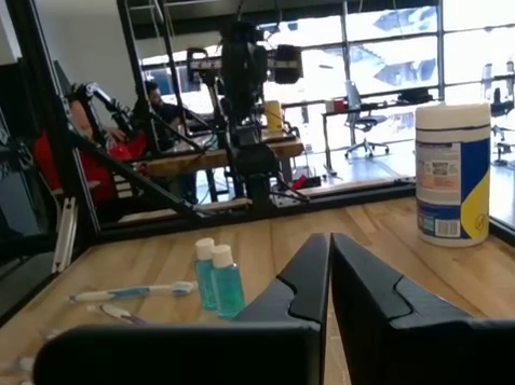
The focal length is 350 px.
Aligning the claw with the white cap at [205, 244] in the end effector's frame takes 13cm left and 16cm down.
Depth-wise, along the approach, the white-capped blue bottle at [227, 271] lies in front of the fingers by 25cm.
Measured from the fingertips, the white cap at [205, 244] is 35cm away.
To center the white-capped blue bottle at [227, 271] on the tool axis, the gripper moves 10cm left and 17cm down.
